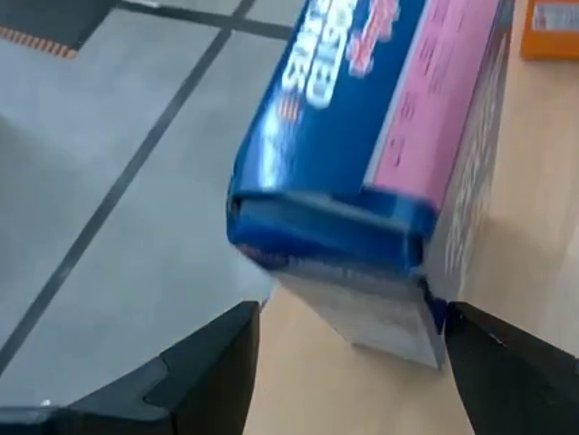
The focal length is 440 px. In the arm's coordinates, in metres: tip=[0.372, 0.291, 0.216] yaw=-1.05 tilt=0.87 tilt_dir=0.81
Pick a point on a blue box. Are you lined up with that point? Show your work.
Blue box: at (370, 161)
Spot straight below the gripper: (359, 323)
Error right in the picture ≈ 0.015 m
Error up in the picture ≈ 0.011 m
Picture right, in the arm's axes = (cos(yaw), sin(yaw)) = (cos(-1.05), sin(-1.05)) = (0.498, -0.867)
Picture up, in the arm's axes = (-sin(yaw), cos(yaw)) = (0.867, 0.498)
Move = error right * picture right + error up * picture up = 0.015 * (0.498, -0.867) + 0.011 * (0.867, 0.498) = (0.017, -0.008) m
Goal = tip + move = (0.372, 0.291) + (0.017, -0.008) = (0.389, 0.283) m
Distance to move = sqrt(0.017^2 + (-0.008)^2) = 0.019 m
Lined up (within 0.02 m)? 0.019 < 0.02, so yes
